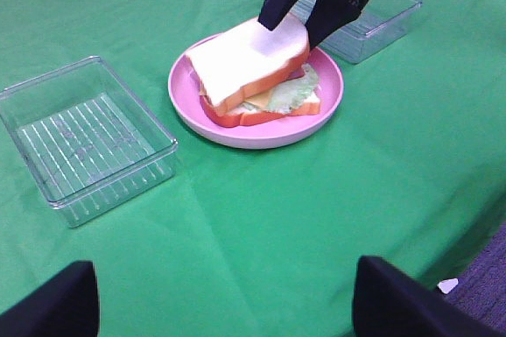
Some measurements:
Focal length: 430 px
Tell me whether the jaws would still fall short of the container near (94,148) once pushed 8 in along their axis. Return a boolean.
True
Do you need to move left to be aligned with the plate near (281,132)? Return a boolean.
False
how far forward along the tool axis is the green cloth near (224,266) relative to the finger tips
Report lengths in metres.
Around 0.239 m
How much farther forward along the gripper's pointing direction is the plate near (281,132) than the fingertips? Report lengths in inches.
Around 14.8 in
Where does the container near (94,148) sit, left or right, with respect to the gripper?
Left
